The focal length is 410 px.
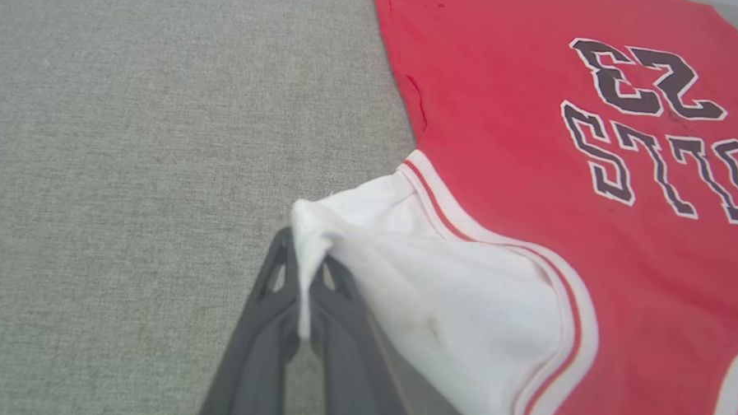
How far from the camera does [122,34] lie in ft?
0.78

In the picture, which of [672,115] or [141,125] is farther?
[672,115]

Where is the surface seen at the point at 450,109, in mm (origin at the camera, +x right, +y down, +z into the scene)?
(46, -56, 238)

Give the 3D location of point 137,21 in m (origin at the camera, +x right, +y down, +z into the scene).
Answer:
(-0.153, -0.124, 0.247)

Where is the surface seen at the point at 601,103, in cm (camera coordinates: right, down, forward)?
(14.7, -6.6, 27.1)

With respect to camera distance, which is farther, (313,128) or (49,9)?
(49,9)

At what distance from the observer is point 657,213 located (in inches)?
8.73

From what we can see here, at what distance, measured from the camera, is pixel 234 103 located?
8.45 inches

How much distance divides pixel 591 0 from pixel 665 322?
31.4 cm

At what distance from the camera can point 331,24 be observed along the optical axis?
277 mm

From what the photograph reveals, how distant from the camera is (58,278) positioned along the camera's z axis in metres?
0.15

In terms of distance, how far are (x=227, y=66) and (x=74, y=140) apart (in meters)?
0.09

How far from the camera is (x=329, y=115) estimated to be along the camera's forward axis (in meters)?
0.22

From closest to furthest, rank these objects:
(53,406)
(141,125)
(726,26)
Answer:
(53,406) < (141,125) < (726,26)

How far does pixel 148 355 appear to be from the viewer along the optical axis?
0.470 ft

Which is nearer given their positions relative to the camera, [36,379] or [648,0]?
[36,379]

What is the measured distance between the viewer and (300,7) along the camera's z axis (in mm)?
286

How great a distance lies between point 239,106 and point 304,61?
0.06 meters

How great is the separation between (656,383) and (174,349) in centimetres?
19.1

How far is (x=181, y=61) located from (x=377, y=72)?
0.12 meters

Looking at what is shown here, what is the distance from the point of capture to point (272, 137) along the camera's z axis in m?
0.20

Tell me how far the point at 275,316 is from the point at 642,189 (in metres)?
0.23

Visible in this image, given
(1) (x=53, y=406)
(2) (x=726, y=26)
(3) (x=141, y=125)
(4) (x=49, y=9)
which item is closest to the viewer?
(1) (x=53, y=406)
